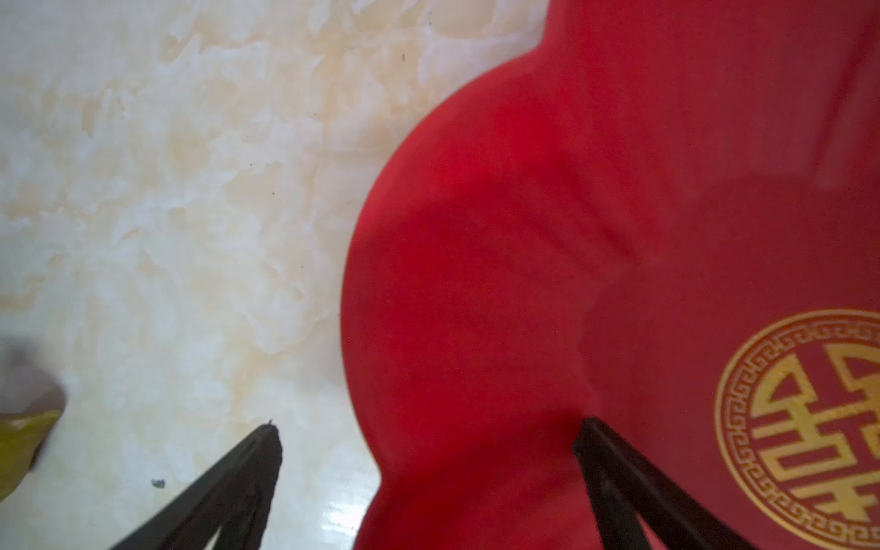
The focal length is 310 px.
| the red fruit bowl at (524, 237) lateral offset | 3 centimetres right |
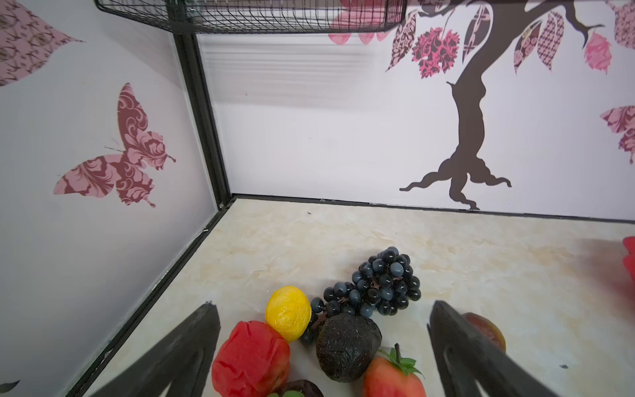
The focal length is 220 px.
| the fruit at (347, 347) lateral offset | 3 centimetres right |
